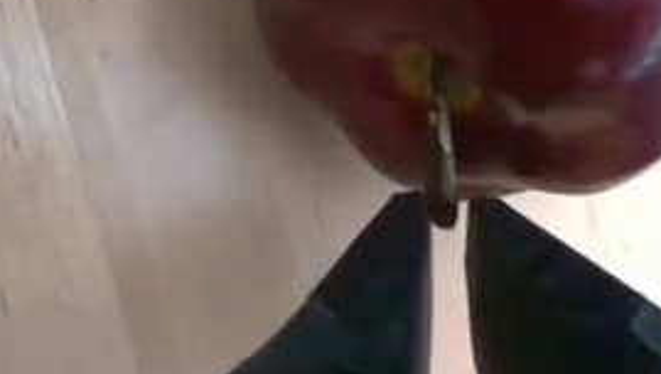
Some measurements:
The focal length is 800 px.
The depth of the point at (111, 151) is 13 centimeters.
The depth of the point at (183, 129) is 13 centimeters.
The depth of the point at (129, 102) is 13 centimeters.
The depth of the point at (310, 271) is 14 centimeters.
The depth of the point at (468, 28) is 9 centimeters.
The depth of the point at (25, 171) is 12 centimeters.
